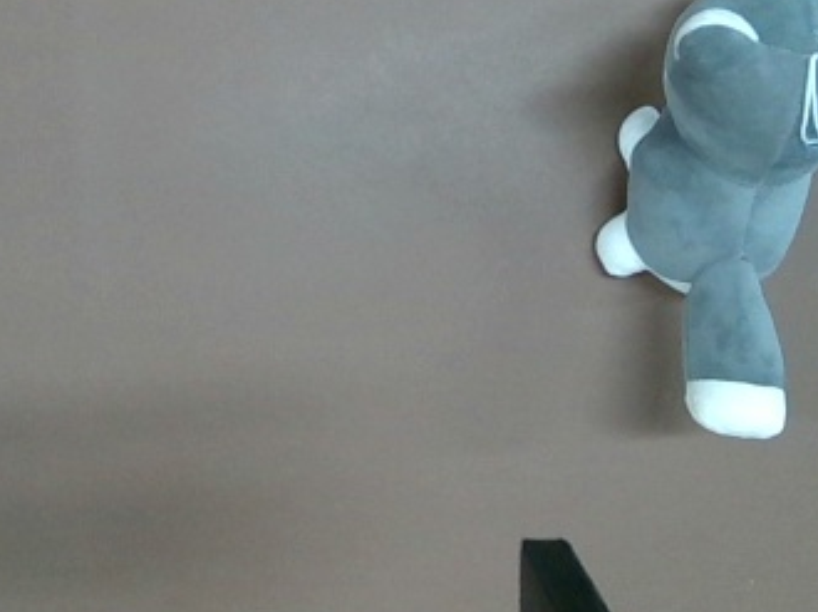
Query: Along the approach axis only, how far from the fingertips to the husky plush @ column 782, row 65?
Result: 33.3 cm.
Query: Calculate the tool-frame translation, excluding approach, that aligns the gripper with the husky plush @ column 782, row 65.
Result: Right by 25.9 cm, up by 9.4 cm.
